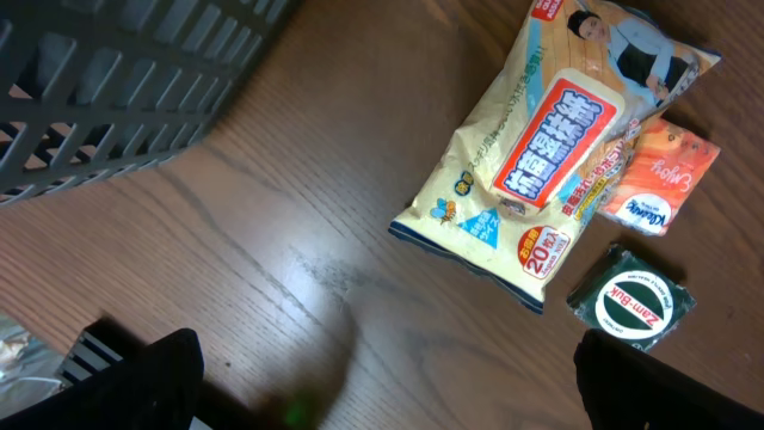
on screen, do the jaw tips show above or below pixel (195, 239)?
below
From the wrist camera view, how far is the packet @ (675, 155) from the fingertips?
0.273 meters
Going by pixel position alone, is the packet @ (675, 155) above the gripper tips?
yes
